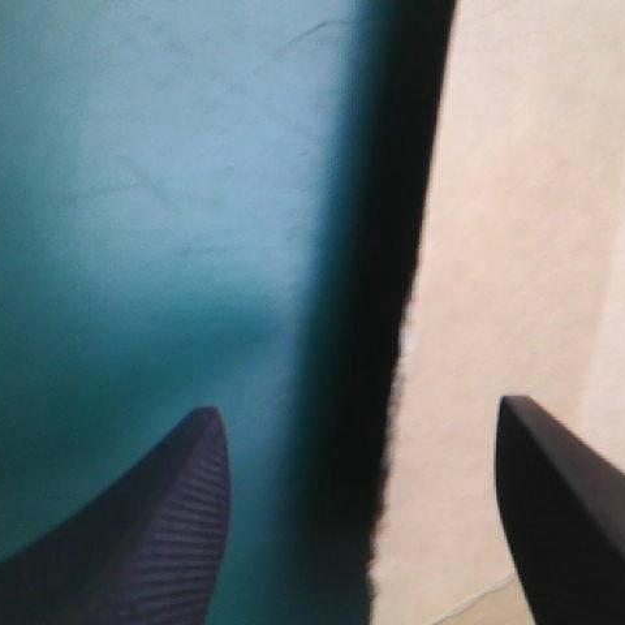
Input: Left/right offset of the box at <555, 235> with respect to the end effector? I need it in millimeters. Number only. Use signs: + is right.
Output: +63
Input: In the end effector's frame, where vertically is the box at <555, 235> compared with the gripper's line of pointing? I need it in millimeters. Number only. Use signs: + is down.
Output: -13
